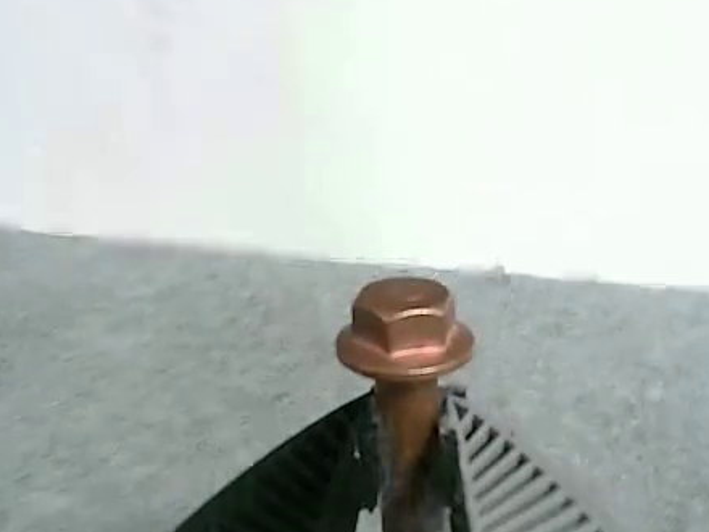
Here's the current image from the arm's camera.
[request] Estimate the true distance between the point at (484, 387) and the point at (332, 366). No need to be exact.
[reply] 3 inches.
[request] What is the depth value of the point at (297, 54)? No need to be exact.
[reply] 18 inches.
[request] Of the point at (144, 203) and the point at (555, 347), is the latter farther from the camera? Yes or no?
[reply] No.
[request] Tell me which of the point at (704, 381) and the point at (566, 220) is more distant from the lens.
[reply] The point at (566, 220).
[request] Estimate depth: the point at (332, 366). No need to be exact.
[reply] 16 inches.
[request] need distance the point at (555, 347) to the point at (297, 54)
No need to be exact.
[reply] 9 inches.
